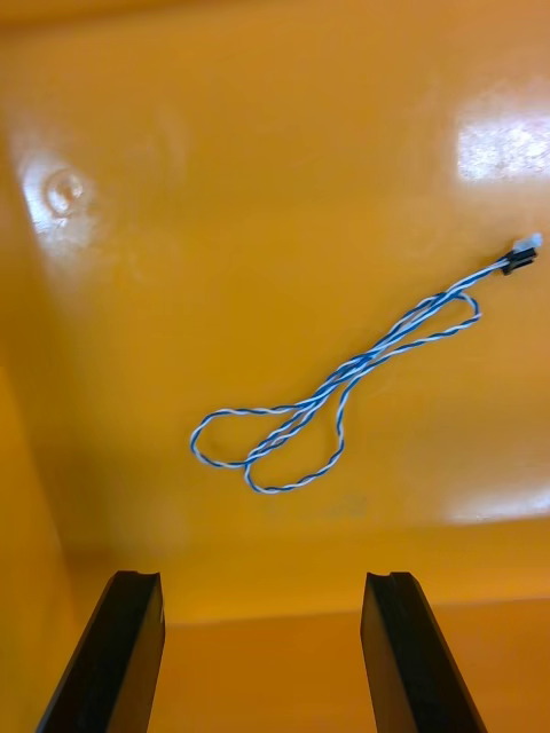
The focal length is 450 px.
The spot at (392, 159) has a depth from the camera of 6.5 inches.
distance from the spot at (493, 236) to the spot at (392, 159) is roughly 1.9 inches
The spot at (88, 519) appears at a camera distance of 8.5 inches.
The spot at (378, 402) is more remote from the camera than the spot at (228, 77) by 1.4 inches.
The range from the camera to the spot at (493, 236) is 6.8 inches.
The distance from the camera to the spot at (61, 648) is 8.5 inches.
